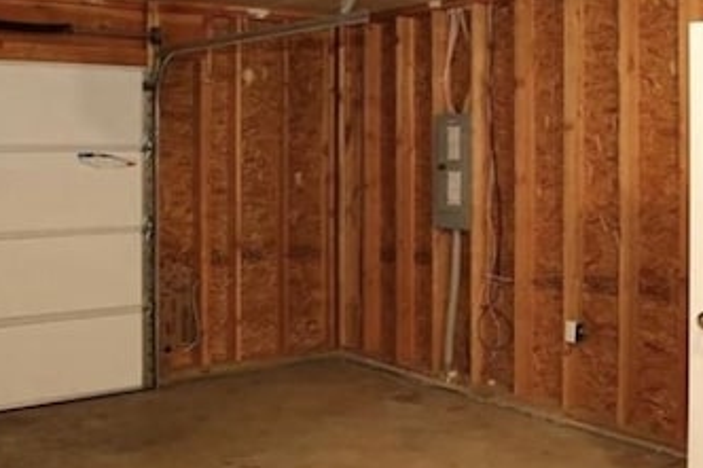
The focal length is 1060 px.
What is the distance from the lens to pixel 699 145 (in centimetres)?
380

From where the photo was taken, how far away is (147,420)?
6.11m

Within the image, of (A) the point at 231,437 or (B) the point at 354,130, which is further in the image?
(B) the point at 354,130

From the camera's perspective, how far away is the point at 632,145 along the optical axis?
5622 mm

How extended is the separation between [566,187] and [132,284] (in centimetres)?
285

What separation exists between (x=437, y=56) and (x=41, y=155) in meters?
2.54

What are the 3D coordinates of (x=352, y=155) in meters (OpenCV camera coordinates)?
(0.01, -0.57, 7.83)

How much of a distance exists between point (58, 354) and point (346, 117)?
269 cm

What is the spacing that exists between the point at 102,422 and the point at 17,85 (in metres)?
2.05

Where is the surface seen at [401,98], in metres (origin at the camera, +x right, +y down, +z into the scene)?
(0.34, -0.91, 7.25)

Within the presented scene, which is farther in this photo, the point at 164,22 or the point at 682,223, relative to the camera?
the point at 164,22

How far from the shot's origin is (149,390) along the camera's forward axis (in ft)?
22.7

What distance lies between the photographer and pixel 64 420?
6.16 meters

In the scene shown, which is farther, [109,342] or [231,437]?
[109,342]

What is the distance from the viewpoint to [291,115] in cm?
768

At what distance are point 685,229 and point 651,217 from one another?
229 mm

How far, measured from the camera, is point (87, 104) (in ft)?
22.0

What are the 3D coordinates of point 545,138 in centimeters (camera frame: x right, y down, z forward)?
(113, -55, 622)

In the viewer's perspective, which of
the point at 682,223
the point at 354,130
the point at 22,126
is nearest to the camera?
the point at 682,223

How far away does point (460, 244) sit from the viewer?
6.82 m

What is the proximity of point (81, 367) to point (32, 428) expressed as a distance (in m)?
0.79

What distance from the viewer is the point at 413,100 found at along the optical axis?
7.21 metres

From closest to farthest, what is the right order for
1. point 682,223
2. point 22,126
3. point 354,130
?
point 682,223, point 22,126, point 354,130
